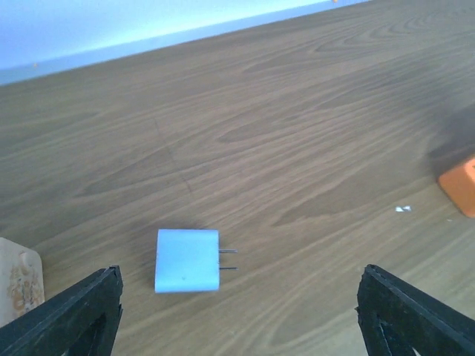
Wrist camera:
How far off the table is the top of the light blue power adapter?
28 millimeters

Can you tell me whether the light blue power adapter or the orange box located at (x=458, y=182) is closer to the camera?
the light blue power adapter

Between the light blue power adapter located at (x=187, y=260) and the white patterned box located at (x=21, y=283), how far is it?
95 millimeters

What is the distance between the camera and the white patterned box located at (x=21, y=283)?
166 millimeters

